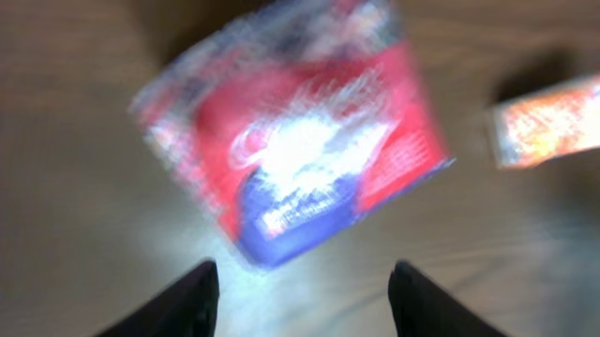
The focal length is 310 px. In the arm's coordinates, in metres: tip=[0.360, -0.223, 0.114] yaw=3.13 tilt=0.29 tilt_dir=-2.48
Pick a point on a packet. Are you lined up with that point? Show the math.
Packet: at (282, 116)
Spot straight below the gripper: (274, 207)
Error right in the picture: about 0.004 m
Error up in the picture: about 0.044 m
Picture right, in the arm's axes = (cos(yaw), sin(yaw)) = (cos(3.13), sin(3.13)) = (-1.000, 0.012)
Picture up, in the arm's axes = (-sin(yaw), cos(yaw)) = (-0.012, -1.000)
Move = error right * picture right + error up * picture up = 0.004 * (-1.000, 0.012) + 0.044 * (-0.012, -1.000) = (-0.005, -0.044) m
Goal = tip + move = (0.360, -0.223) + (-0.005, -0.044) = (0.355, -0.267) m
Distance to move = sqrt((-0.005)^2 + (-0.044)^2) = 0.044 m
Lined up (within 0.02 m)? 0.044 >= 0.02, so no
